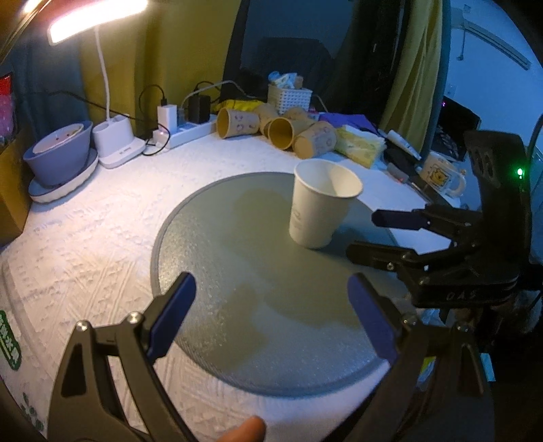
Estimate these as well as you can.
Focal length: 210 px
The side of the image the yellow-print mug must move toward to reach the white basket at (281, 99) is the left.
In this photo, the way the white paper cup must go, left or right, to reach the yellow-print mug is right.
the depth move for the white paper cup to reach the white basket at (281, 99), relative to the camera, is farther
the yellow-print mug is the destination; in depth from the camera, the white paper cup goes farther
The vertical direction in the picture that takes the yellow-print mug to the white basket at (281, 99) is up.
Vertical direction in the photo, the white paper cup to the white basket at (281, 99): up.
